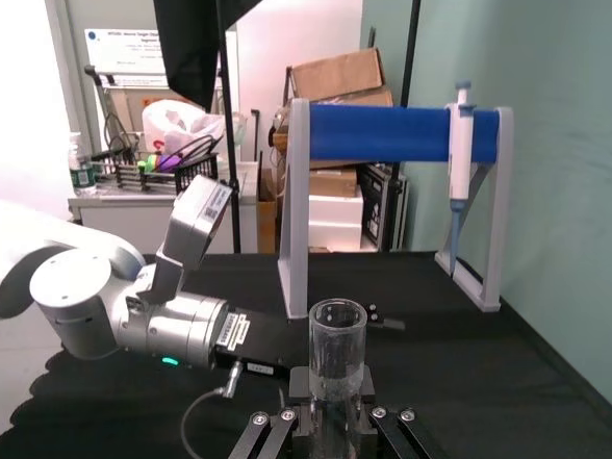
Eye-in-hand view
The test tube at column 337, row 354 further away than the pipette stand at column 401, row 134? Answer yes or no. no
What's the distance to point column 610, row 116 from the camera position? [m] about 0.744 m
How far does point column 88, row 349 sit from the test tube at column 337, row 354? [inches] about 11.2 in
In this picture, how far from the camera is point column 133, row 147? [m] about 1.500 m
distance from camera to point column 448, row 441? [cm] about 38.0 cm
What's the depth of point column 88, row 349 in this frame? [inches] about 13.4 in
